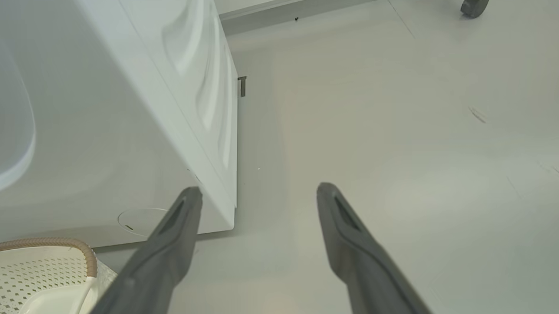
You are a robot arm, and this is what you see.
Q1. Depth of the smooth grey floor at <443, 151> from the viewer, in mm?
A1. 527 mm

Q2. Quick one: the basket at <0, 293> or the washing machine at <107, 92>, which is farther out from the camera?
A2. the basket

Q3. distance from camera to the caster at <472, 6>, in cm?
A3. 72.1 cm

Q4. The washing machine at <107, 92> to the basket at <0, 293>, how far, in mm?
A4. 474 mm

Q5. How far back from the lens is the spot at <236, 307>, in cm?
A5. 42.3 cm

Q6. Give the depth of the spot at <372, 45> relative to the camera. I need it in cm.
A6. 75.0 cm

